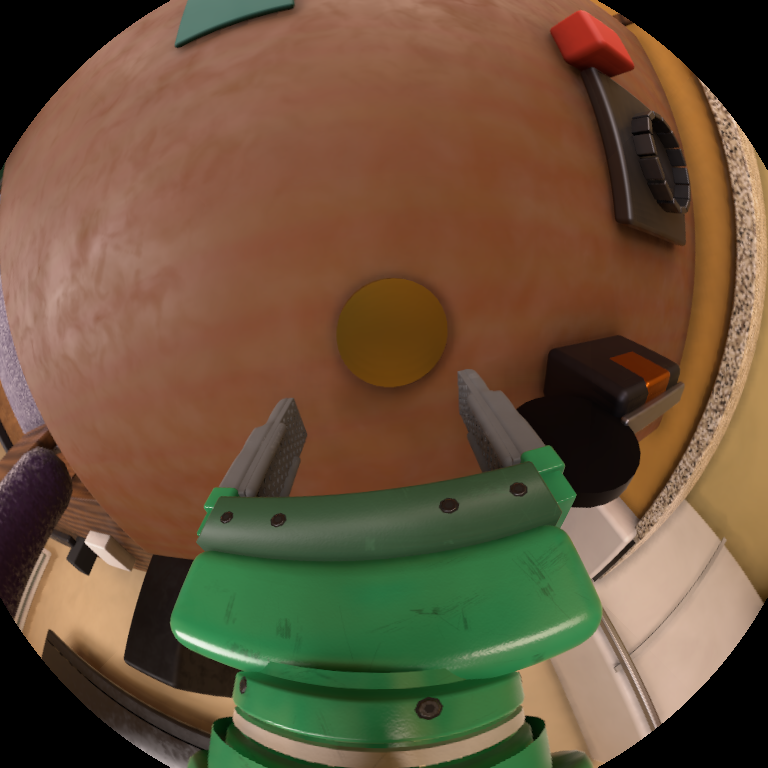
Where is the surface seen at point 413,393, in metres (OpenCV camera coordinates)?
(0.022, 0.007, 0.194)

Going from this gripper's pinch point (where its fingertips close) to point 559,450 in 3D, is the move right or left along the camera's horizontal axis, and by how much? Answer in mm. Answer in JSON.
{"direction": "right", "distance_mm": 99}

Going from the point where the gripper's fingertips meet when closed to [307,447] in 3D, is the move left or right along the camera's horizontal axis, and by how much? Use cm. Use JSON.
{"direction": "left", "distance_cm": 5.7}

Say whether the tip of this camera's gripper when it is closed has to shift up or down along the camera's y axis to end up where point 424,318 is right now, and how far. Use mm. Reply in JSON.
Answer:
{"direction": "up", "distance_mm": 54}

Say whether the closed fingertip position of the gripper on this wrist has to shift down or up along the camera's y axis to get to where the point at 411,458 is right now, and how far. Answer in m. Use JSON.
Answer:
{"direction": "down", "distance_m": 0.052}

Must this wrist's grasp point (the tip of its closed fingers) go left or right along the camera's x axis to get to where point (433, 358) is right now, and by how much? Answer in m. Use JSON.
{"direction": "right", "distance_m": 0.037}

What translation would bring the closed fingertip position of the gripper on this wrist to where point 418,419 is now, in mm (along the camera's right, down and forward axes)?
(31, 15, 53)

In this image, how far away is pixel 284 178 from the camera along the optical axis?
11.6cm

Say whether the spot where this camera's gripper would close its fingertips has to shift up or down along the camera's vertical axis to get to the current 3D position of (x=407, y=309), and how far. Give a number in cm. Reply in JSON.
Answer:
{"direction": "up", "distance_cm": 5.8}

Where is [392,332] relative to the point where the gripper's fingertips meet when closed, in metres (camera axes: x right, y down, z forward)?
(0.009, -0.045, 0.010)

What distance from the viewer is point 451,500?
5.7 centimetres

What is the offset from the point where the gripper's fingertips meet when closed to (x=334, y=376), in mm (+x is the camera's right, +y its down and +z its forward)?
(-30, -18, 26)

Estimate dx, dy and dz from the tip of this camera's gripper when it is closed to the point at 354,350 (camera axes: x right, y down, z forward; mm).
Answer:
(-15, -33, 11)

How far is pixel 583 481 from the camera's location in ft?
0.319

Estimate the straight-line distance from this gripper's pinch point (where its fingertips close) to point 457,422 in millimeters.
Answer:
91

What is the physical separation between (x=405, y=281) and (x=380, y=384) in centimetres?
6.9

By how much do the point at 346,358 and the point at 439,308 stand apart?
0.067 m

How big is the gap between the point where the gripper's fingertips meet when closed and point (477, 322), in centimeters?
9.3

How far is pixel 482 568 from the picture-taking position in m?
0.039

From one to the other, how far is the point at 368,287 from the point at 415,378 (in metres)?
0.069
